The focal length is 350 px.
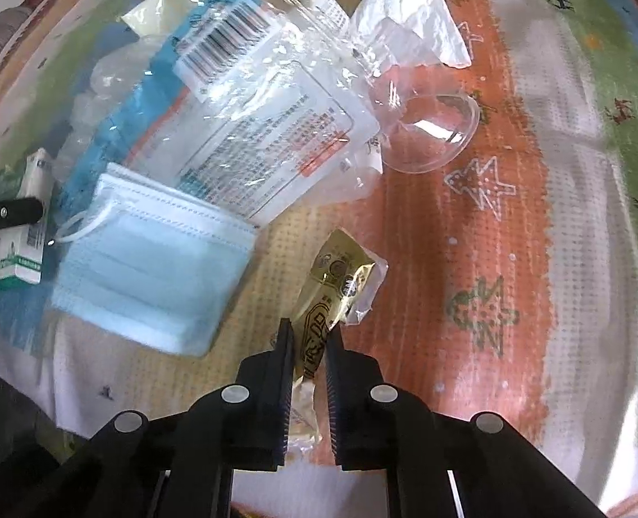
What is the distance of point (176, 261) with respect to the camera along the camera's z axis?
0.140m

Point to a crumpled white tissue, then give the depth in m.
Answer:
[411, 14], 0.198 m

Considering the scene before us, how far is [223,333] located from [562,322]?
172 millimetres

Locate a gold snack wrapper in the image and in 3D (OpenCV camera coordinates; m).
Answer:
[338,283], at (0.006, 0.008, 0.112)

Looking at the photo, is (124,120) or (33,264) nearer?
(124,120)

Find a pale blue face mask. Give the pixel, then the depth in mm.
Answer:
(153, 272), 137 mm

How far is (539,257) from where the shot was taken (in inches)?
6.05

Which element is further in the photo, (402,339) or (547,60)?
(547,60)

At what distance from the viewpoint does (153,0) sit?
0.190 metres

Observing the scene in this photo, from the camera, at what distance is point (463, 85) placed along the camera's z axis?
7.63 inches

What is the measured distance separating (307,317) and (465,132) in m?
0.135

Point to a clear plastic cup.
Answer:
[428, 126]

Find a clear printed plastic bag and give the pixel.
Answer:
(254, 115)

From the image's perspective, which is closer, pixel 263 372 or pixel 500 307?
pixel 263 372

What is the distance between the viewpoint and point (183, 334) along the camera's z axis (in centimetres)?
14.1

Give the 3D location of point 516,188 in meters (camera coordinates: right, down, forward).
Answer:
(0.109, -0.038, 0.166)

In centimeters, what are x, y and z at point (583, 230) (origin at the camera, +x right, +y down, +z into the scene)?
(15.0, -1.4, 15.3)

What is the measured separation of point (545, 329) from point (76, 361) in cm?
26.6

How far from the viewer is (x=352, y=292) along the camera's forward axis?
113mm

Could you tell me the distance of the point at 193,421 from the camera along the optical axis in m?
0.064

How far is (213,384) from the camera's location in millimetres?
154

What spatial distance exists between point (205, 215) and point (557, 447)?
0.207 m
